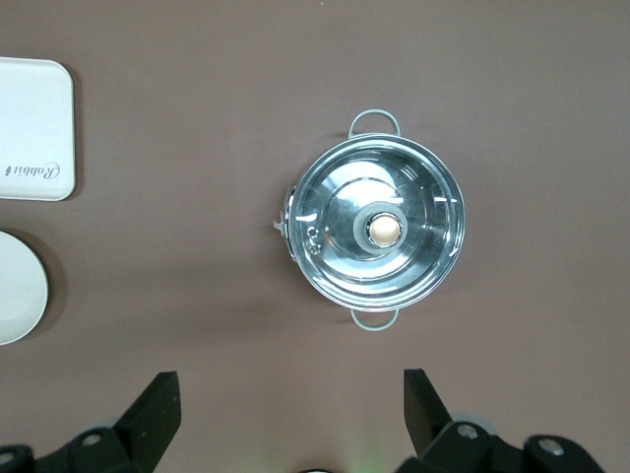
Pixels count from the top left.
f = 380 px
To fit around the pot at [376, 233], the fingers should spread 0.243 m.
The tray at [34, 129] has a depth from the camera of 0.611 m.
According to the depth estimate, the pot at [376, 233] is 0.472 m from the camera.
